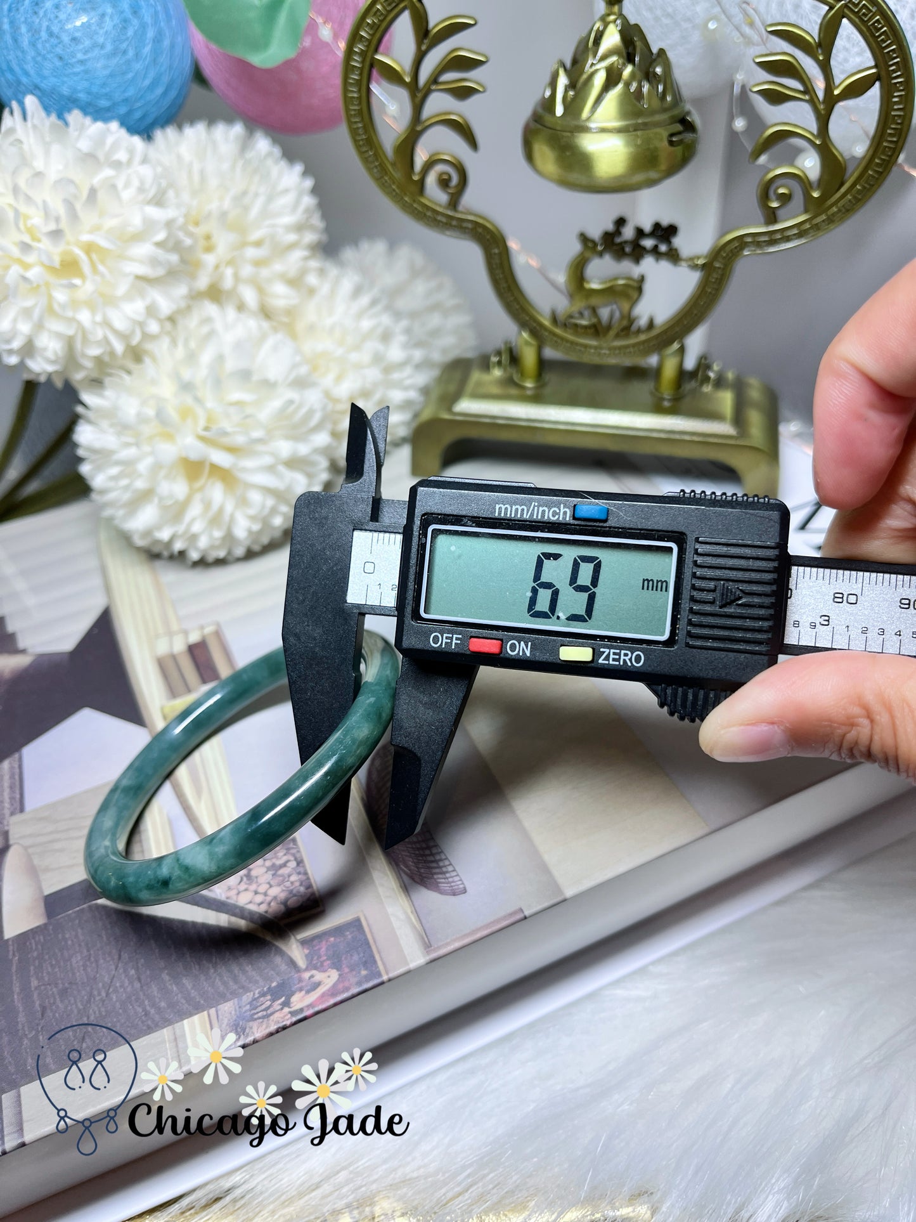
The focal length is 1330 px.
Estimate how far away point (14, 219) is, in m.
0.281
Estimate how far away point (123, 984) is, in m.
0.234
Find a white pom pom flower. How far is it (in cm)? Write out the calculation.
Pixel: (205, 437)
Edge pixels: (115, 523), (296, 347)
Apparent span = √((296 − 115)² + (523 − 347)²) = 252 px
Actual span ≈ 5.7 cm
Depth = focal length × actual span / apparent span = 1330 × 5.7 / 252 = 30.1 cm
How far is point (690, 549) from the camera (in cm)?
23.0
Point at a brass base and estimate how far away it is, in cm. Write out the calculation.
Pixel: (603, 415)
Edge pixels: (424, 407), (776, 425)
Apparent span = √((776 − 424)² + (425 − 407)²) = 352 px
Actual span ≈ 8.8 cm
Depth = focal length × actual span / apparent span = 1330 × 8.8 / 352 = 33.3 cm
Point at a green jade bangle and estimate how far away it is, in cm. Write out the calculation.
Pixel: (260, 815)
Edge pixels: (92, 881), (397, 669)
Apparent span = √((397 − 92)² + (881 − 669)²) = 371 px
Actual span ≈ 6.5 cm
Depth = focal length × actual span / apparent span = 1330 × 6.5 / 371 = 23.3 cm
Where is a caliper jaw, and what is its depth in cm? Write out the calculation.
Pixel: (328, 598)
Edge pixels: (316, 825), (357, 407)
Apparent span = √((357 − 316)² + (825 − 407)²) = 420 px
Actual span ≈ 7.7 cm
Depth = focal length × actual span / apparent span = 1330 × 7.7 / 420 = 24.4 cm
